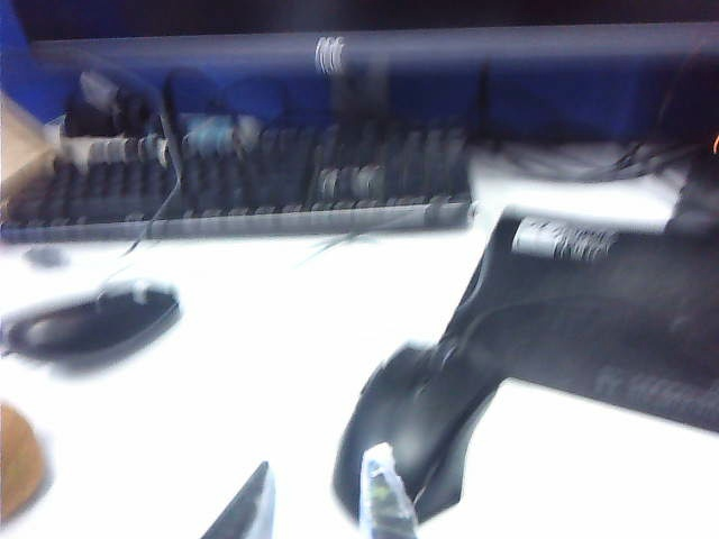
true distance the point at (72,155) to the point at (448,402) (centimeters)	47.5
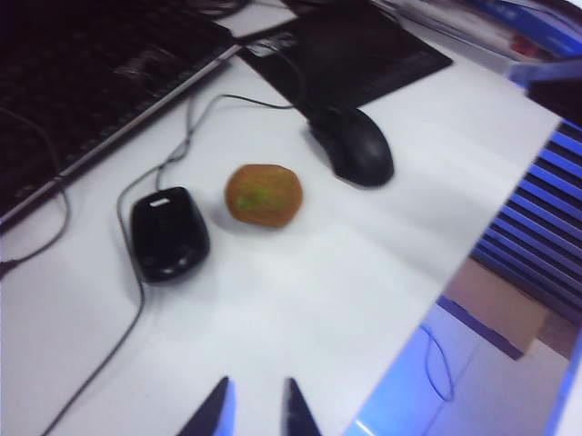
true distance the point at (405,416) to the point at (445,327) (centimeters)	27.0
